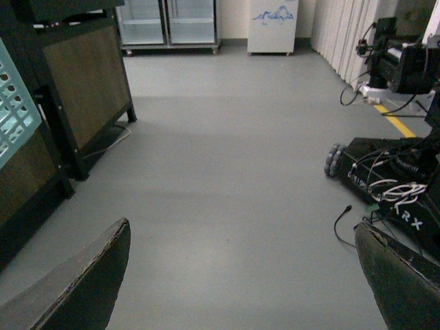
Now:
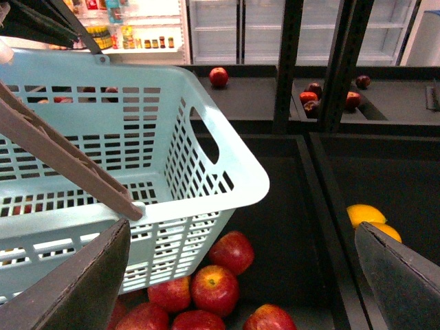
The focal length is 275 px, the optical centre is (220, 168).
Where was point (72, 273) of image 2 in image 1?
on the gripper
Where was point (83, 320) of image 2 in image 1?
on the gripper
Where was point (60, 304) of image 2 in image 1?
on the gripper
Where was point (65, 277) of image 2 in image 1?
on the gripper
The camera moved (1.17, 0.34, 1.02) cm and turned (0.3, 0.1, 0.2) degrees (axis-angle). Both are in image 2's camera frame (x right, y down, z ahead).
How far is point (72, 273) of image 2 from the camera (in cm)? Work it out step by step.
Match in image 1: it moves with the camera, so can't triangulate
Estimated depth ≈ 7.0 cm
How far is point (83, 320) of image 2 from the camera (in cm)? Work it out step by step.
Match in image 1: it moves with the camera, so can't triangulate
Estimated depth ≈ 7.1 cm
